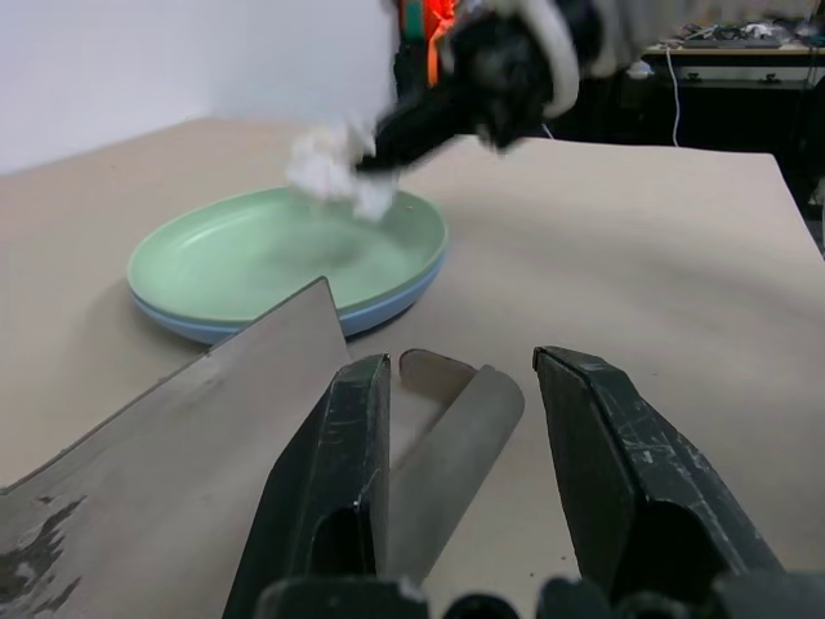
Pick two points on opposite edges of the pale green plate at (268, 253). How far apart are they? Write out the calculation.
Physical span ≈ 19.2 cm
Endpoints: (129, 268), (446, 236)
Apparent span = sqrt((446 - 129)^2 + (268 - 236)^2) = 319 px
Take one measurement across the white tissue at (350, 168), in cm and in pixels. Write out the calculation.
Physical span ≈ 6.4 cm
Endpoints: (295, 143), (396, 189)
Apparent span = sqrt((396 - 295)^2 + (189 - 143)^2) = 111 px
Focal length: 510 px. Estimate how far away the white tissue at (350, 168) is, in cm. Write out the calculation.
Distance = focal length * physical span / apparent span = 510 * 6.4 / 111 = 29.4 cm
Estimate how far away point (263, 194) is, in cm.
41.1
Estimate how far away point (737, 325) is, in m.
0.281
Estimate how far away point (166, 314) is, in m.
0.262
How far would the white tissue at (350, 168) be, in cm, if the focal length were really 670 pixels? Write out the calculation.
Distance = focal length * physical span / apparent span = 670 * 6.4 / 111 = 38.6 cm
